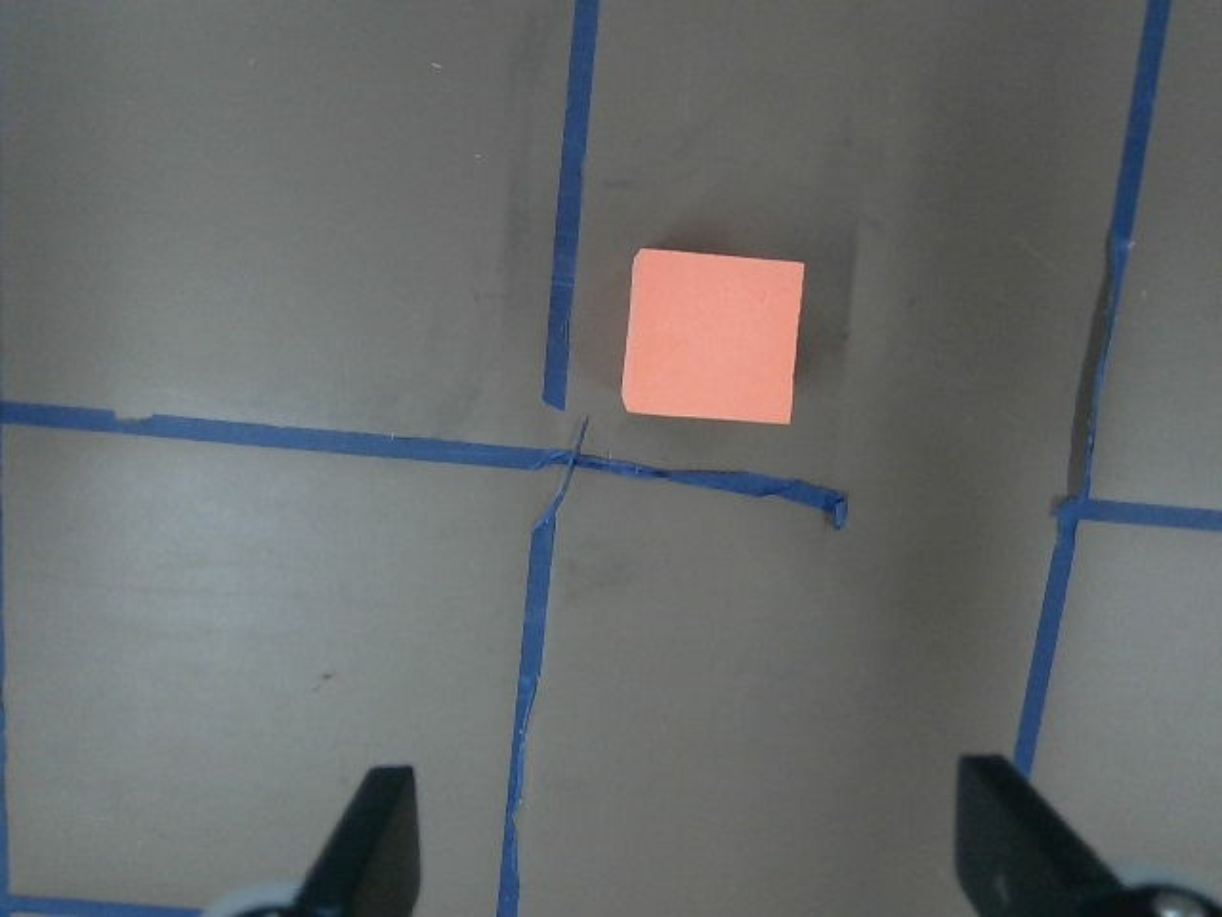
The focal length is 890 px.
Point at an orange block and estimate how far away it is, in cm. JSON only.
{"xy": [715, 316], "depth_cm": 32.4}
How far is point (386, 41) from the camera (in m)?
0.361
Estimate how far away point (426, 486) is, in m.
0.394
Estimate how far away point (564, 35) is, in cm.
36.2
